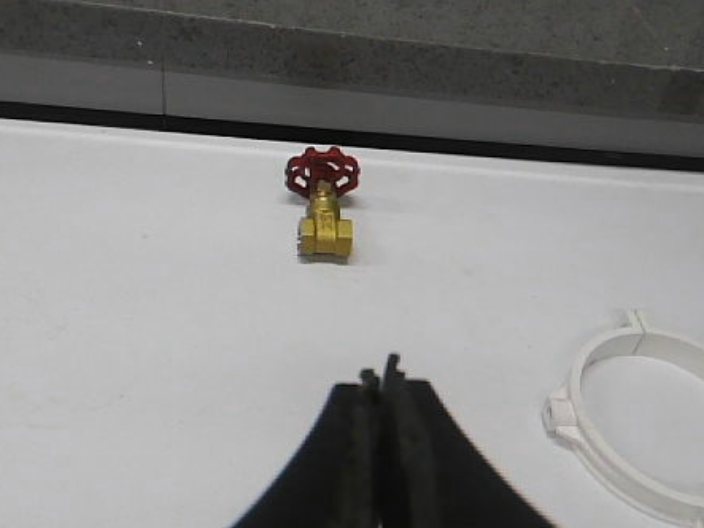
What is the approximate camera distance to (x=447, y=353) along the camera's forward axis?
18.52 inches

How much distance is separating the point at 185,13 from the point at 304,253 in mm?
186

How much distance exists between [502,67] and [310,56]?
14.2 centimetres

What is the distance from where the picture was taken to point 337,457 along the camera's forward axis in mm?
99

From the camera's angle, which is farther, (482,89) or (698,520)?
(482,89)

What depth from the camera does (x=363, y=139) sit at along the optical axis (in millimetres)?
621

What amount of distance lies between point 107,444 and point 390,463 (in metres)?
0.322

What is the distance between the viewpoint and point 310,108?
0.596 meters

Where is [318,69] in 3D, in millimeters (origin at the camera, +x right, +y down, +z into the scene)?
(-24, -142, 570)

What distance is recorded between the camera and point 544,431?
43.8 cm

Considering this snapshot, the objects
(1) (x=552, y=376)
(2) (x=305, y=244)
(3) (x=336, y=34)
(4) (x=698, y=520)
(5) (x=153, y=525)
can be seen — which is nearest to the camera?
(5) (x=153, y=525)

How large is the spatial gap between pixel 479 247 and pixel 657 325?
12.9cm

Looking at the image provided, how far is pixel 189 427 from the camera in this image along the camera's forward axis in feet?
1.344

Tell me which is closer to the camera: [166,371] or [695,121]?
[166,371]

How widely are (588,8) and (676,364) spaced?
0.873ft

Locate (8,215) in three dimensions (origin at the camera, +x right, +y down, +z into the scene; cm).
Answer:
(-21.8, -3.1, 50.6)

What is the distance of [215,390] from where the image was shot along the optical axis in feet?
1.405

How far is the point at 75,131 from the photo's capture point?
57.9cm

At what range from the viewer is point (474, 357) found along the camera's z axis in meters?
0.471

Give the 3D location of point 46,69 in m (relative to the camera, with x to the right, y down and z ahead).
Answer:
(-0.215, -0.138, 0.560)

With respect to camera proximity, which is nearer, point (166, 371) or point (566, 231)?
point (166, 371)

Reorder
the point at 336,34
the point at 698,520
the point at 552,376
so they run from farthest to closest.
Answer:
the point at 336,34 → the point at 552,376 → the point at 698,520

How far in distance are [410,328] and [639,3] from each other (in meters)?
0.313
